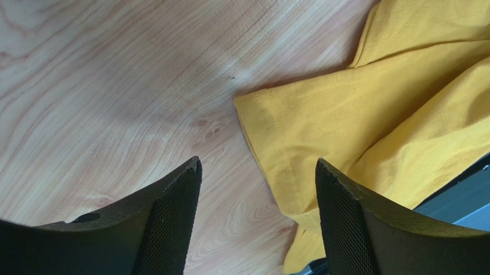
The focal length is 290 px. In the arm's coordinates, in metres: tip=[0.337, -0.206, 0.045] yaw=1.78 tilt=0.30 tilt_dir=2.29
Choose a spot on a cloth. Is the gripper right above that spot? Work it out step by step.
Cloth: pixel (401, 118)
Going straight down, the gripper lands at: (244, 125)
Error right in the picture: about 0.115 m
Error up in the picture: about -0.018 m, after correcting for the viewing angle (in raw pixels, the point is above the landing spot)
Picture right, in the arm's axes = (cos(yaw), sin(yaw)) = (cos(1.78), sin(1.78)) = (-0.208, 0.978)
Picture up, in the arm's axes = (-sin(yaw), cos(yaw)) = (-0.978, -0.208)
Move = error right * picture right + error up * picture up = 0.115 * (-0.208, 0.978) + (-0.018) * (-0.978, -0.208) = (-0.006, 0.116) m
New position = tip + move = (0.337, -0.206) + (-0.006, 0.116) = (0.331, -0.090) m
Distance to move = sqrt((-0.006)^2 + 0.116^2) = 0.116 m
Lined up (within 0.02 m)? 0.116 >= 0.02, so no
